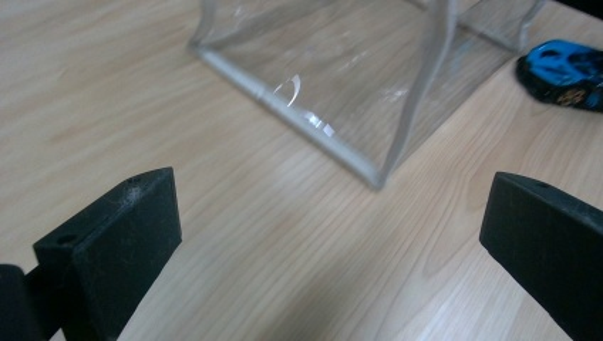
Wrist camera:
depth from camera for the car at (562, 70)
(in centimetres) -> 26.2 centimetres
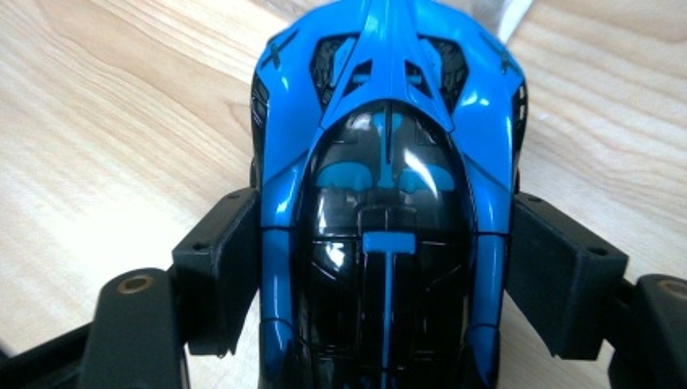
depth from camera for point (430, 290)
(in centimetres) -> 7.3 centimetres
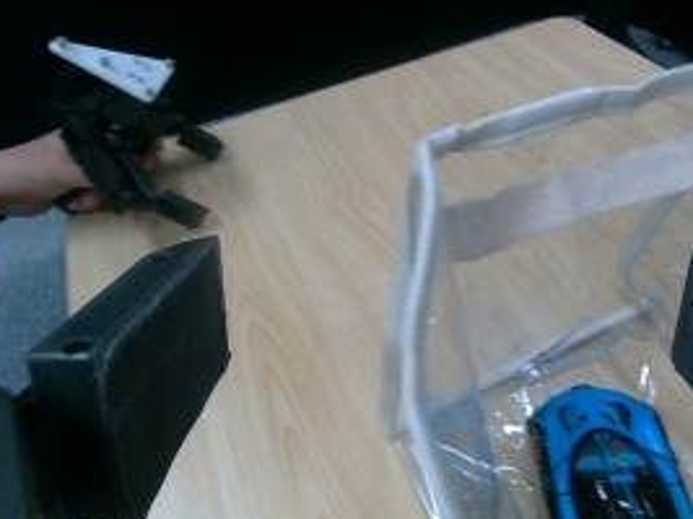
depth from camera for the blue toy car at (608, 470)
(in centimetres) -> 27.2 centimetres
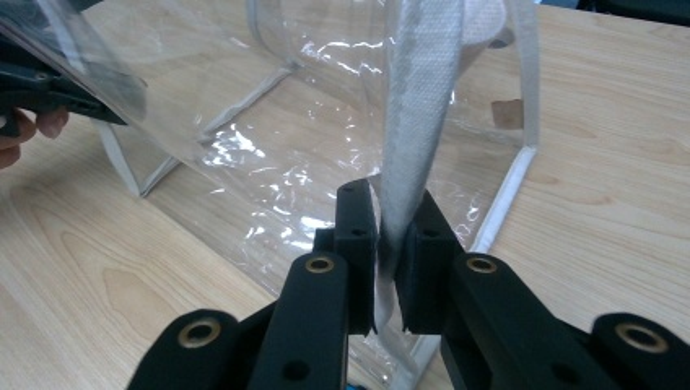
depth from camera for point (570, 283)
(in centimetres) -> 20.5 centimetres
